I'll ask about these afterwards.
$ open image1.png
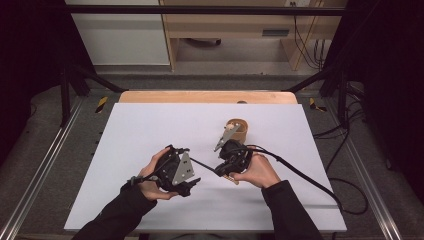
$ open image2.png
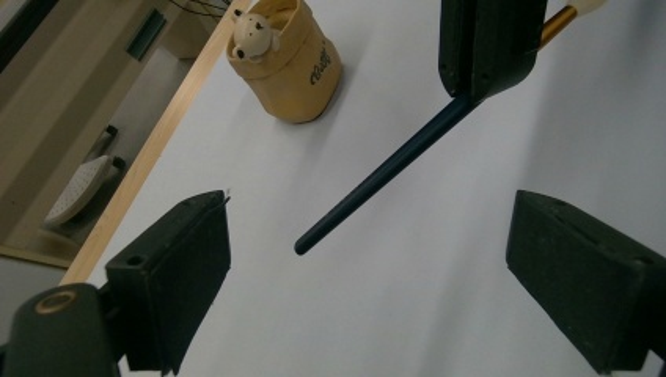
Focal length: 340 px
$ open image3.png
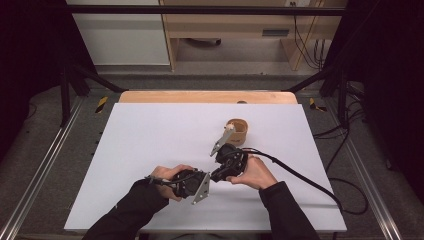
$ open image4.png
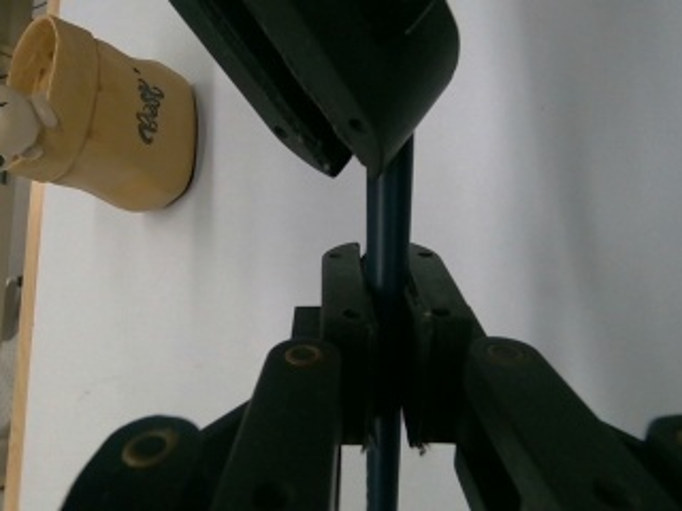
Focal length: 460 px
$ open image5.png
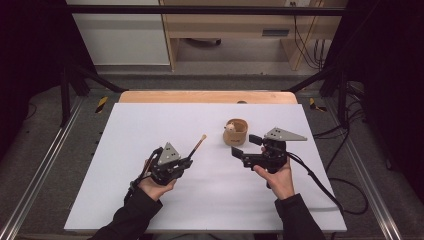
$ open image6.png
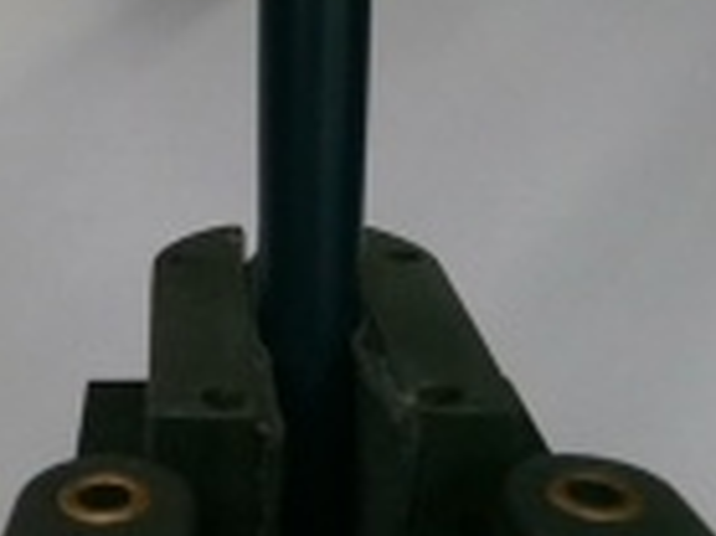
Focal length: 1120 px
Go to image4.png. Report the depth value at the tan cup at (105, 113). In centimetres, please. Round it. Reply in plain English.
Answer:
It's roughly 21 centimeters from the lens.
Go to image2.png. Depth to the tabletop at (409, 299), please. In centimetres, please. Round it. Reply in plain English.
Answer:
It's roughly 20 centimeters from the lens.
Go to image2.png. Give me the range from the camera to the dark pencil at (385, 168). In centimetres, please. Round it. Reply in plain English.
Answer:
The dark pencil at (385, 168) sits about 13 centimeters away.
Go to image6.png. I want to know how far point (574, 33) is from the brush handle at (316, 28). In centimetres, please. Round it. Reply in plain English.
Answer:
I get 21 centimeters.
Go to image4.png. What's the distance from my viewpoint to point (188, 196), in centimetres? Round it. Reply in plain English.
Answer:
I'd estimate 26 centimeters.
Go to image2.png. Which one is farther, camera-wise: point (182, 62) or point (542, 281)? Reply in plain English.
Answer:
point (182, 62)
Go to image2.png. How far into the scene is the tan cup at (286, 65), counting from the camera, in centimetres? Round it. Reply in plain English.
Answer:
Maybe 26 centimeters.
